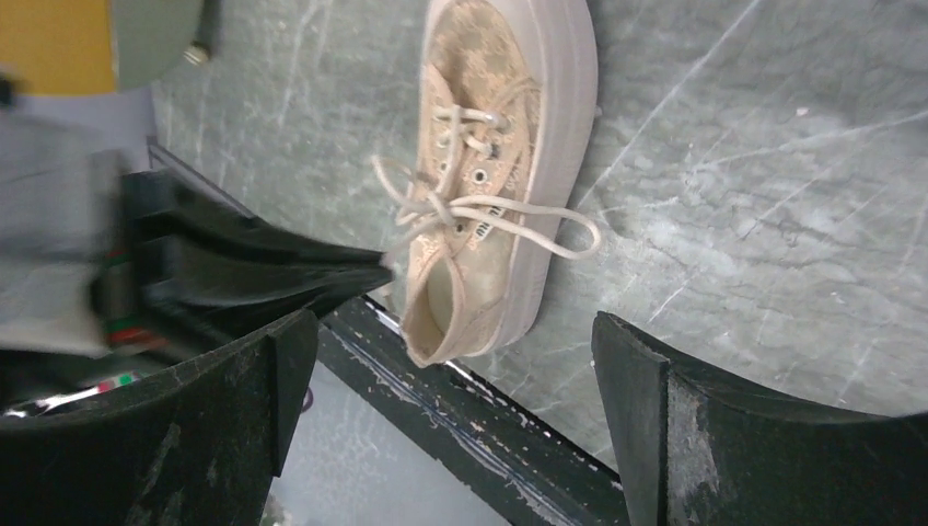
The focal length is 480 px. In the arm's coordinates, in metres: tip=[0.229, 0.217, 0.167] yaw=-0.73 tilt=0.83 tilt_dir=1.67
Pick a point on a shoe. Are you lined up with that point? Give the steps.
Shoe: at (510, 71)
Where the gripper would land if lowered vertically: (643, 217)
Gap right in the picture ≈ -0.067 m
Gap up in the picture ≈ 0.077 m
Picture right, in the arm's axes = (cos(yaw), sin(yaw)) = (cos(-0.73), sin(-0.73)) = (0.745, -0.667)
Picture up, in the arm's axes = (-sin(yaw), cos(yaw)) = (0.667, 0.745)
Move = gap right × picture right + gap up × picture up = -0.067 × (0.745, -0.667) + 0.077 × (0.667, 0.745) = (0.001, 0.102) m
New position = tip + move = (0.229, 0.217) + (0.001, 0.102) = (0.230, 0.319) m
Length of the move = √(0.001² + 0.102²) = 0.102 m
Lined up (within 0.02 m)? 0.102 ≥ 0.02, so no
